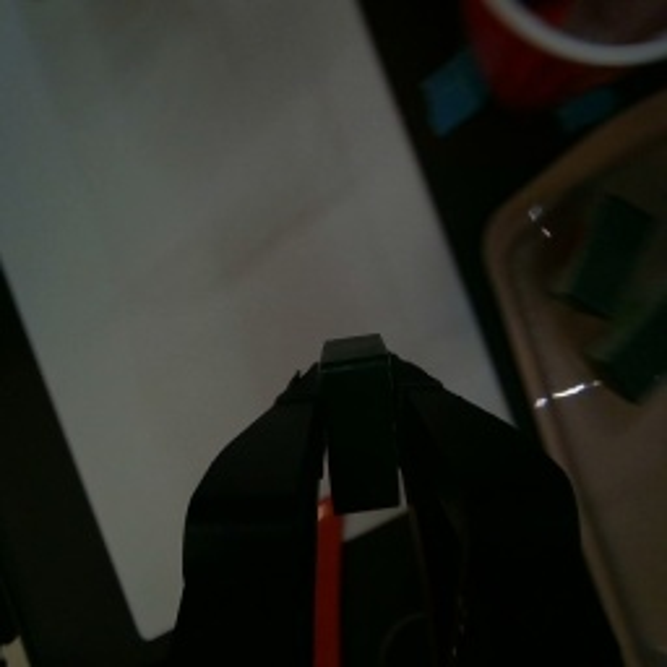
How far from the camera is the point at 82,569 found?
0.970 feet

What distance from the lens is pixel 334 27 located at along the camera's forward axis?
0.729ft

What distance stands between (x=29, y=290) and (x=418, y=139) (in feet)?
0.90

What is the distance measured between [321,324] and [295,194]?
5.8 cm

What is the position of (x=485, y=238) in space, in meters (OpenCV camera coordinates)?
(0.076, -0.037, 0.208)

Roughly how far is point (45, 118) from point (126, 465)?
183mm

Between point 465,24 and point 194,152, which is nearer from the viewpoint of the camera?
point 465,24

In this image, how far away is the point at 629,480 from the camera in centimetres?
20.6

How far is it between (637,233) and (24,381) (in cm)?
38.0

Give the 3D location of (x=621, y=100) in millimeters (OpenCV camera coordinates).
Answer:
(137, -84, 194)

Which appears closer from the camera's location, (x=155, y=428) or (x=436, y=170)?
(x=436, y=170)

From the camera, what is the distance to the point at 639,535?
8.15 inches

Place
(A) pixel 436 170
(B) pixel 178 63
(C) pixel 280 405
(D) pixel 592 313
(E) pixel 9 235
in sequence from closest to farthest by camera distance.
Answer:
(C) pixel 280 405 < (D) pixel 592 313 < (A) pixel 436 170 < (B) pixel 178 63 < (E) pixel 9 235

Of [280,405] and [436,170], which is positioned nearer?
[280,405]

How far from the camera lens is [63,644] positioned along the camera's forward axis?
1.001 ft

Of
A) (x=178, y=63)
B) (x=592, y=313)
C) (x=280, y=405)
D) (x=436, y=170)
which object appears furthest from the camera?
(x=178, y=63)

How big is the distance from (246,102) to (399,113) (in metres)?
0.09

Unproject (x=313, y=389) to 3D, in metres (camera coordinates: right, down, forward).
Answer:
(-0.006, 0.012, 0.118)

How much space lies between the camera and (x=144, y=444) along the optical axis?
0.896ft

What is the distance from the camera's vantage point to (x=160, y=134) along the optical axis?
25.2 centimetres

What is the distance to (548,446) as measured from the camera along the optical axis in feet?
0.69

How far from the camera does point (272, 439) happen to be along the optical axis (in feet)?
0.31
